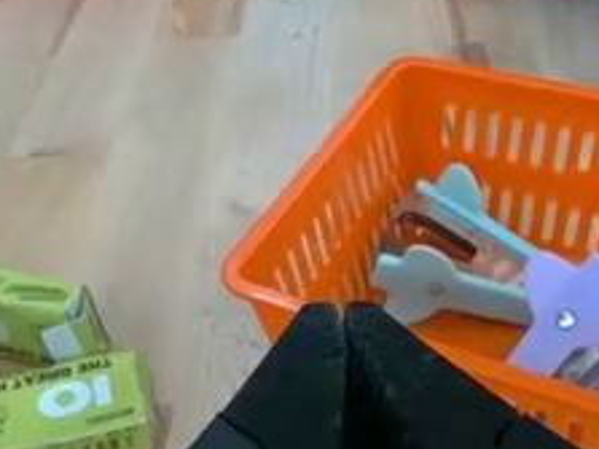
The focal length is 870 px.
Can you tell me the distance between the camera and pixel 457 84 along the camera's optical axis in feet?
0.87

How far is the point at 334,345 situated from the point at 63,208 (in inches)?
9.65

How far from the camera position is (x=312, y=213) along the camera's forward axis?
0.23 m

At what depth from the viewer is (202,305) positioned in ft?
0.91

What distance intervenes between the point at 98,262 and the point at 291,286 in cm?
9.6

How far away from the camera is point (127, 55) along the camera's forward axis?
0.41 m

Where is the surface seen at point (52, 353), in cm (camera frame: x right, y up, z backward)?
(-7.1, -3.7, -24.9)

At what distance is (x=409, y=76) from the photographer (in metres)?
0.27

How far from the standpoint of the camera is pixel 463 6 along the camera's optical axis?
418 mm

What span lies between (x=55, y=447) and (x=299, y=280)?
0.08 metres

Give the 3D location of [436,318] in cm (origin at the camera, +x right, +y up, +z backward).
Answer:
(4.0, -2.8, -26.1)

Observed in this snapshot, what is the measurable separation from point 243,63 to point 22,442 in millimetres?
217

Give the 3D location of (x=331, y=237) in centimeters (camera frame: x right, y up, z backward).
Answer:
(0.9, -0.4, -24.2)

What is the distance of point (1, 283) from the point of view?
0.815ft

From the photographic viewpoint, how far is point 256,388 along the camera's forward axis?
0.08m

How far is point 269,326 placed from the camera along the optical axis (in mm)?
214

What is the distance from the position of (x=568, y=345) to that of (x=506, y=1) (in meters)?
0.25

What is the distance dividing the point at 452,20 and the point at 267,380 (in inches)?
13.84
